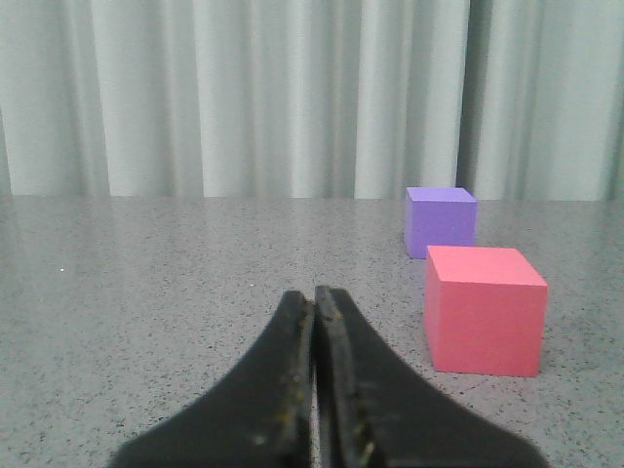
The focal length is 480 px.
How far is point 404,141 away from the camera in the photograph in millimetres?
721

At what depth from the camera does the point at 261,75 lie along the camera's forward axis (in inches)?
28.30

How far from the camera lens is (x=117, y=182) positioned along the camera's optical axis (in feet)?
2.421

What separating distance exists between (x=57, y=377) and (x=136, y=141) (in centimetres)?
50.1

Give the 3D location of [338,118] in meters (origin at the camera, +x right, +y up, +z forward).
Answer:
(0.040, 0.143, 0.729)

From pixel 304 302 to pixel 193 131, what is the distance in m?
0.671

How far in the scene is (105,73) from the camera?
0.693 metres

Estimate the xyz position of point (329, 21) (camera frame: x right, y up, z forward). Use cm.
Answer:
(2.3, 27.0, 68.2)

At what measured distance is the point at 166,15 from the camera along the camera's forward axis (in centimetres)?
70.4

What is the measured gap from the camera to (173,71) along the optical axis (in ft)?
2.389

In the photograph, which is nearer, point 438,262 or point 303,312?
point 303,312

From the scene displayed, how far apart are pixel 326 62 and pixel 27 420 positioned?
57.4 cm

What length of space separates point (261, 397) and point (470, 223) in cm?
42.9

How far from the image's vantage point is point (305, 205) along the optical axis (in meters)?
0.687

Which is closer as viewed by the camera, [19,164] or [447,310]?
[447,310]

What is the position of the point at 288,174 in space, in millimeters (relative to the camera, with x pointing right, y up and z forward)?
(-38, 60, 741)

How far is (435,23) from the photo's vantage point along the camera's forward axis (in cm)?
66.2

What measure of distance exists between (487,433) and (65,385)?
0.291 m

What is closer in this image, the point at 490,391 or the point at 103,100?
the point at 490,391

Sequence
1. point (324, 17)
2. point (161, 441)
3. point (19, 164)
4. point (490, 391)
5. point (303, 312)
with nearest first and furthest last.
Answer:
point (161, 441) < point (303, 312) < point (490, 391) < point (324, 17) < point (19, 164)

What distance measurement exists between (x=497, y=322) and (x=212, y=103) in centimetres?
53.8

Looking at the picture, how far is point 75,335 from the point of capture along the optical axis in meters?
0.342

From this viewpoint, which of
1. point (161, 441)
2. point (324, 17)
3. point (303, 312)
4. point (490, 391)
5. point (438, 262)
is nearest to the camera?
point (161, 441)
